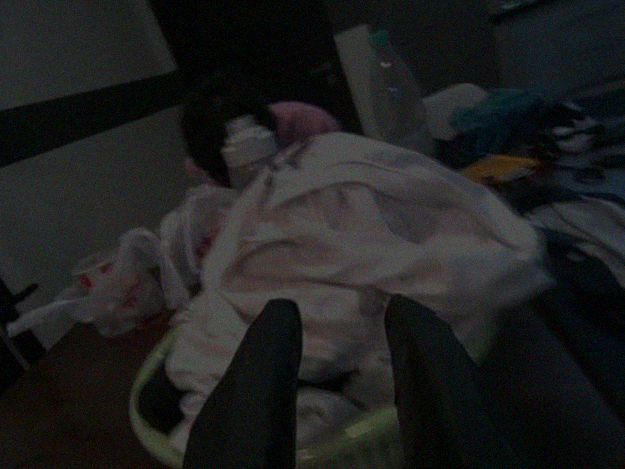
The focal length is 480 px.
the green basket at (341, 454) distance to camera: 25 cm
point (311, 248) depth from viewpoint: 33 cm
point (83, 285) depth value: 80 cm
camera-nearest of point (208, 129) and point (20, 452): Point (20, 452)
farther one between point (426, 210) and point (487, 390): Point (426, 210)
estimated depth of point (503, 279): 27 cm
